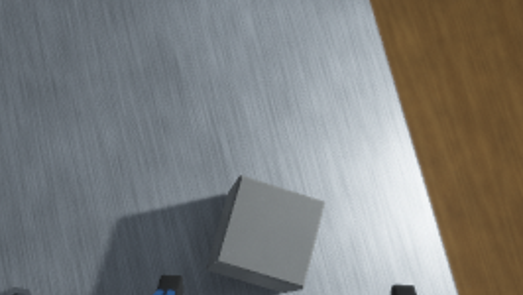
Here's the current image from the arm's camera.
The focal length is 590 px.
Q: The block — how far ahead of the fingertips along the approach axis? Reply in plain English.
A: Around 7.9 cm forward.
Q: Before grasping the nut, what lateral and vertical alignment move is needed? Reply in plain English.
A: About 12.6 cm to the left and 6.0 cm down.
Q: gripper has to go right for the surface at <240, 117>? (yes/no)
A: no
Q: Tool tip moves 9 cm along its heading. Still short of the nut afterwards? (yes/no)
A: no
